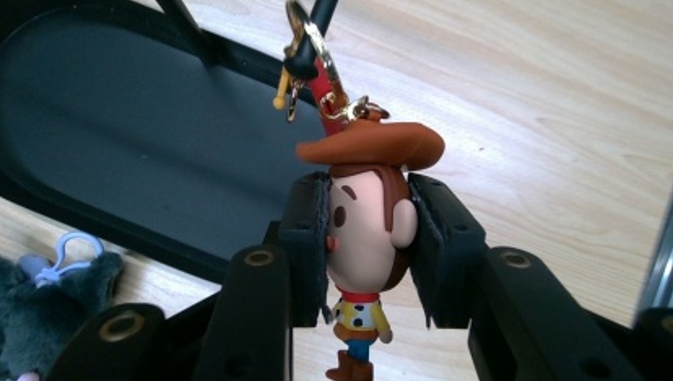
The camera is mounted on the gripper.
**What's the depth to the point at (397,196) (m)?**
0.092 m

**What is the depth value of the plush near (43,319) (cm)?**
21.4 cm

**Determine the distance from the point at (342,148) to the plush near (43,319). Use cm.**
23.6 cm

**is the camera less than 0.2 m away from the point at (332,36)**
no

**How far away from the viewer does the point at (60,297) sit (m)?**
0.225 m

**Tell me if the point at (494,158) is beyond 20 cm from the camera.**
yes

